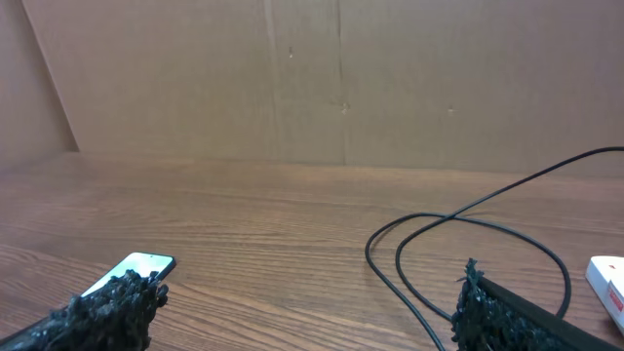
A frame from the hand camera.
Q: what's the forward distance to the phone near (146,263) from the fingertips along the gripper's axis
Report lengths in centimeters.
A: 25 centimeters
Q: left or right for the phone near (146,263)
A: Left
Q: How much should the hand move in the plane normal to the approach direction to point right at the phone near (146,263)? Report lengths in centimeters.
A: Left: 21 centimeters, then down: 20 centimeters
